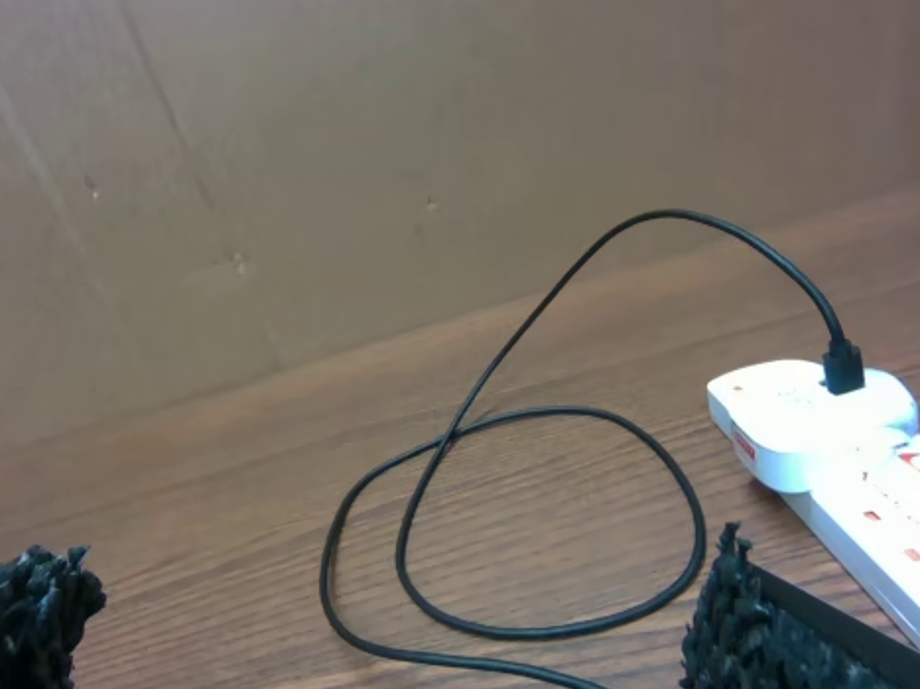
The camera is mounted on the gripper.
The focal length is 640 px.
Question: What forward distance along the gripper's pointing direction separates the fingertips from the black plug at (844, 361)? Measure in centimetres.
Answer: 17.2 centimetres

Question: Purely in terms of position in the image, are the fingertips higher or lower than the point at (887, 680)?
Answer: Higher

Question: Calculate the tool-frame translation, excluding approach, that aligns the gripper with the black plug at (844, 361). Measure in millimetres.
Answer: Right 189 millimetres and down 44 millimetres

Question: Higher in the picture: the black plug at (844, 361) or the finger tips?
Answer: The black plug at (844, 361)

